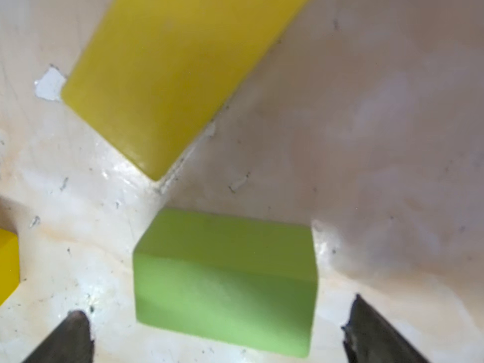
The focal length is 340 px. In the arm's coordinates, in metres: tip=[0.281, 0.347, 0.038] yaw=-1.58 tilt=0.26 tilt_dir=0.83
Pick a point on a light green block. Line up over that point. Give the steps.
Light green block: at (226, 274)
Where the gripper would land: (221, 328)
Gap right in the image ≈ 0.001 m
Gap up in the image ≈ 0.019 m
Image right, in the arm's axes = (cos(yaw), sin(yaw)) = (cos(-1.58), sin(-1.58)) = (-0.009, -1.000)
Image up, in the arm's axes = (-sin(yaw), cos(yaw)) = (1.000, -0.009)
Move = gap right · image right + gap up · image up = 0.001 · (-0.009, -1.000) + 0.019 · (1.000, -0.009) = (0.019, -0.001) m
Goal = tip + move = (0.281, 0.347) + (0.019, -0.001) = (0.300, 0.346) m
Length of the move = √(0.019² + (-0.001)²) = 0.019 m
Lined up to begin with (within 0.02 m)? 0.019 < 0.02, so yes
